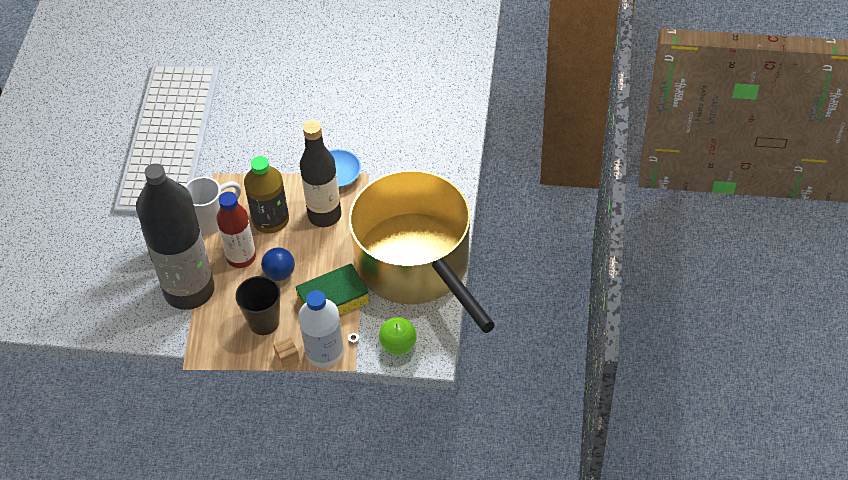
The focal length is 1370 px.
In the depth comparison of the spot at pixel x=633, y=226 and the pot located at x=414, y=235, the closer one is the pot located at x=414, y=235.
The z-distance from the camera to the keyboard located at x=168, y=128 is 2.53 metres.
Between the spot at pixel x=163, y=96 and the spot at pixel x=448, y=254, the one that comes first in depth is the spot at pixel x=448, y=254.
The camera is separated from the bottle located at x=319, y=178 by 2.30 metres.
Of the spot at pixel x=246, y=305 and the spot at pixel x=755, y=298, the one with the larger depth is the spot at pixel x=755, y=298.
The camera is separated from the spot at pixel x=342, y=452 by 3.03 metres.
The range from the camera to the spot at pixel x=334, y=385 is 3.14 metres.
Taking depth into account, the spot at pixel x=633, y=226 and the bottle located at x=319, y=178 are 1.29 metres apart.
